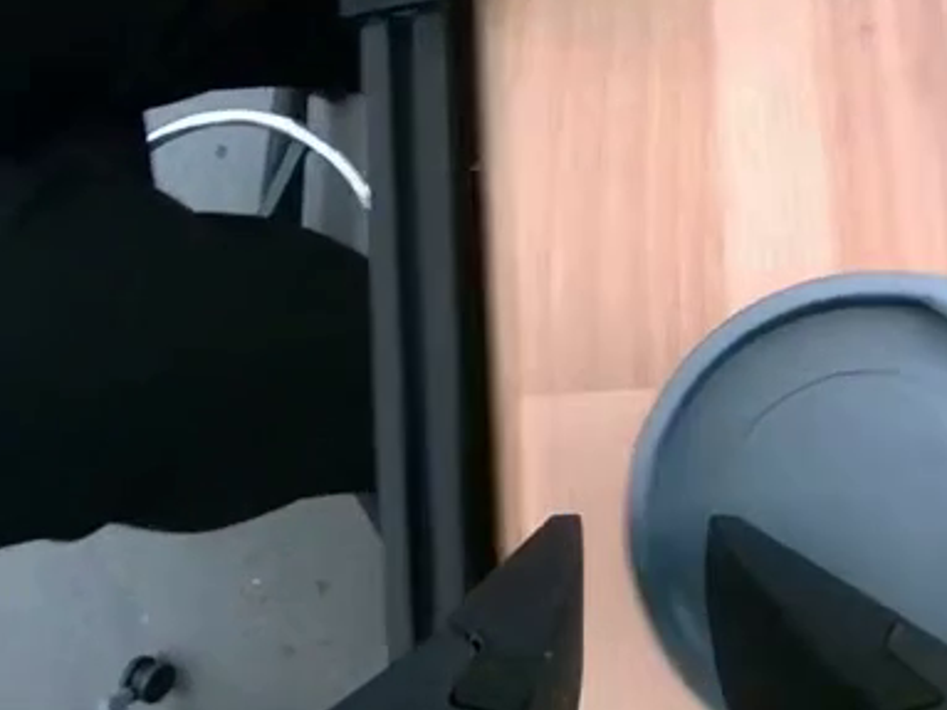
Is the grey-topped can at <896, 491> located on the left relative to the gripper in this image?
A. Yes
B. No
B

